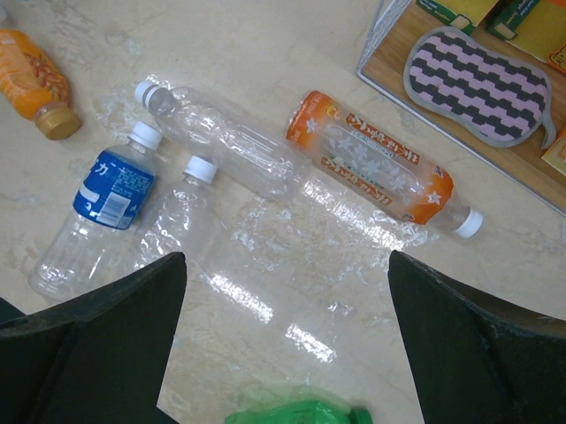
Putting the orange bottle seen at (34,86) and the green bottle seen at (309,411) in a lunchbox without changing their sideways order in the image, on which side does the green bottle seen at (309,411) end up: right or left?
Right.
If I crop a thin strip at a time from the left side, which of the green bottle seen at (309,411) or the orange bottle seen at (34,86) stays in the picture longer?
The green bottle.
